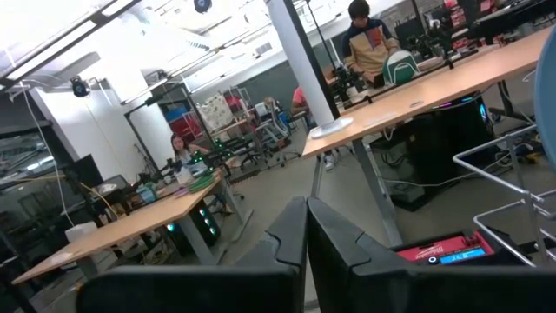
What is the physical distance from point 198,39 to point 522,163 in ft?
15.670

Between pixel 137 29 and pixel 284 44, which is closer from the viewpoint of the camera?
pixel 284 44

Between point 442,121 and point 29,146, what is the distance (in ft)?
18.264

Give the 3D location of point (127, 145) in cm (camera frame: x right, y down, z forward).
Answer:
(-274.8, -24.4, 501.9)

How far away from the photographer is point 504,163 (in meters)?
1.995

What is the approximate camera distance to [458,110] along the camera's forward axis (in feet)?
6.604

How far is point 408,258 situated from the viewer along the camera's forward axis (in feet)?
3.445

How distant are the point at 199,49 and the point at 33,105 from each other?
9.071 feet

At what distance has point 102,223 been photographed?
10.267 ft

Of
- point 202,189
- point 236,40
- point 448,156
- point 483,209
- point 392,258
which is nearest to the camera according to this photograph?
point 392,258

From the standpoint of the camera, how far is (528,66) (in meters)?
1.277

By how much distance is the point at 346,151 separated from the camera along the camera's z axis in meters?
3.932

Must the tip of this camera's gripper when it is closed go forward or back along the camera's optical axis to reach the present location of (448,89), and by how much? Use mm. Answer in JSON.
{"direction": "forward", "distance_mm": 1374}

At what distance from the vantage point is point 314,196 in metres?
3.071

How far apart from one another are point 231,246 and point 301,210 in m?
2.904

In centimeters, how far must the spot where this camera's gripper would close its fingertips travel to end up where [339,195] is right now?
278.8

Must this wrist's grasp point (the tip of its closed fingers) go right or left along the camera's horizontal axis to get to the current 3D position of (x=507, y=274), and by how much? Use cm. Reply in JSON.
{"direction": "right", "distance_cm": 1.8}

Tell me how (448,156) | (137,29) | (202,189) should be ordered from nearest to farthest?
(448,156) < (202,189) < (137,29)

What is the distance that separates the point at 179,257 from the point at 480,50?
3303 millimetres

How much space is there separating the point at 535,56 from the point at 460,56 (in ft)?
2.428

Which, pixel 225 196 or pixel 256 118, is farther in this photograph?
pixel 256 118

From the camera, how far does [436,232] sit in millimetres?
1688

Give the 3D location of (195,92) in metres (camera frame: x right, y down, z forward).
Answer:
(-1.540, -1.211, 5.113)

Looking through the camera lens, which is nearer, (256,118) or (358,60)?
(358,60)

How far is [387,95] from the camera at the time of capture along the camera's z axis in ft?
6.889

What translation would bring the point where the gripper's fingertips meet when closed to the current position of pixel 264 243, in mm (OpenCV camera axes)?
(-14, 1, -41)

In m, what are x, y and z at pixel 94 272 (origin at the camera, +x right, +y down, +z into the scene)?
(-1.805, 1.097, 2.698)
